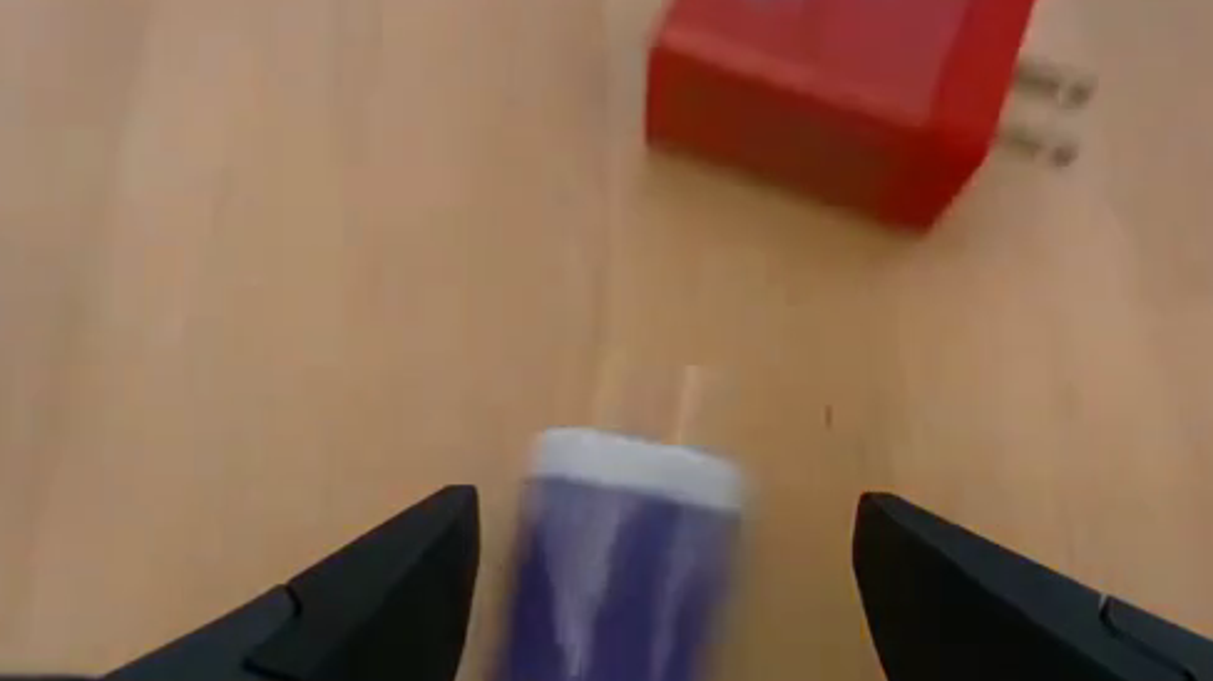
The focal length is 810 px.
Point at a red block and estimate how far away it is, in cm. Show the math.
Location: (833, 63)
Edges: (674, 1), (1006, 97)
Size in pixels = √((1006 - 674)² + (97 - 1)²) = 346 px
Physical size ≈ 5.2 cm
Depth = focal length × physical size / size in pixels = 810 × 5.2 / 346 = 12.2 cm
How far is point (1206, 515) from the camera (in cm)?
12.7
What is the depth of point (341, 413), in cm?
13.4
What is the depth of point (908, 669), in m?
0.09
